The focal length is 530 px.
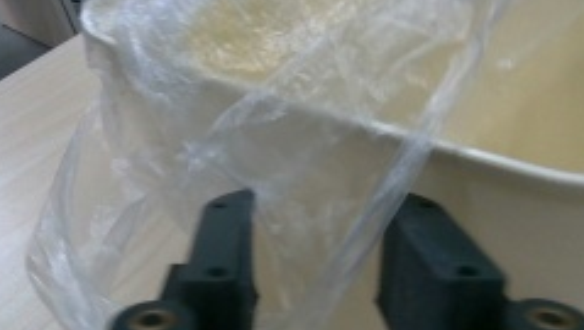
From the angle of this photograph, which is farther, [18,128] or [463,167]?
[18,128]

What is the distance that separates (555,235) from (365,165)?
0.115 feet

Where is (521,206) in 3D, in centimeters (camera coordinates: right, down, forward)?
(3.9, 0.7, 9.0)

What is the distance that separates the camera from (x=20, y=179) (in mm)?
325

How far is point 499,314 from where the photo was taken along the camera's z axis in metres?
0.069

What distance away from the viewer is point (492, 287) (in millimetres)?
68

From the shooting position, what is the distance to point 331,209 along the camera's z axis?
0.342 ft

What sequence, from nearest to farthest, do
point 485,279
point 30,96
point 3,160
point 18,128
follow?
point 485,279
point 3,160
point 18,128
point 30,96

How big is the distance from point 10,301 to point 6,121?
0.550ft

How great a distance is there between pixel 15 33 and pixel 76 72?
179.4 centimetres

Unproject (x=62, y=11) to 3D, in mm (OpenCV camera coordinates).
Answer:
(-701, -469, 1621)

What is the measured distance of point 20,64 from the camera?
69.65 inches

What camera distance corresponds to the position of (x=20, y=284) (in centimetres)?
26.5

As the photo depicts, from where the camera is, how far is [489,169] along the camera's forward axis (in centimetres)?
8.9

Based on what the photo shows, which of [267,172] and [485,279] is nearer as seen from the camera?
[485,279]

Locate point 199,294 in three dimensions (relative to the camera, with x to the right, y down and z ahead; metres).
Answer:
(-0.013, 0.018, 0.071)

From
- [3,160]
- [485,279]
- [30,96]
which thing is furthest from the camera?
[30,96]

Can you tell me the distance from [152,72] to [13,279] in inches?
7.93

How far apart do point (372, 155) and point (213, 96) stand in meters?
0.039

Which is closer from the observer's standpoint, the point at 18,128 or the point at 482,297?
the point at 482,297

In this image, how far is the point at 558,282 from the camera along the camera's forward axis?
100 mm

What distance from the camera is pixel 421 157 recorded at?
9.4 cm
